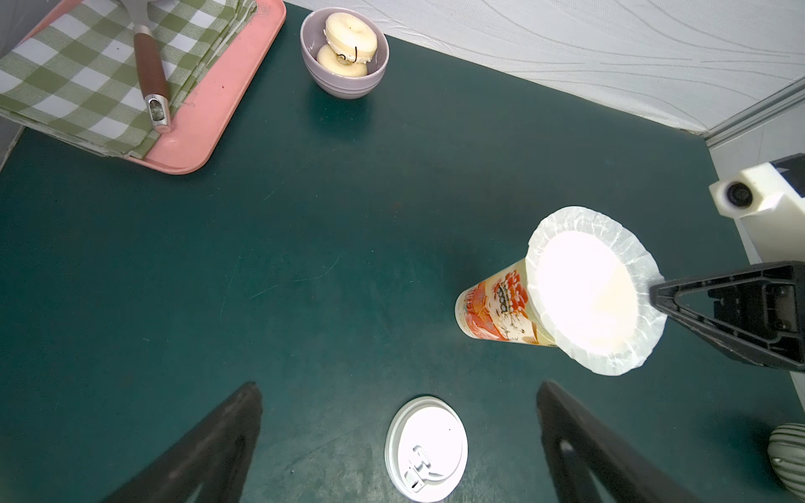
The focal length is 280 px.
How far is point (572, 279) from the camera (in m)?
0.20
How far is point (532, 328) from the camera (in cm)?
22.6
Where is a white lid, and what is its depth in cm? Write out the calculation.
Pixel: (426, 441)
Opposite edges: (385, 448), (467, 448)
Apparent size = 467 − 385 = 82 px
Real size ≈ 8.8 cm
Distance = focal length × real size ÷ apparent size = 280 × 8.8 ÷ 82 = 30.0 cm
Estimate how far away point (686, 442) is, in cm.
38.6
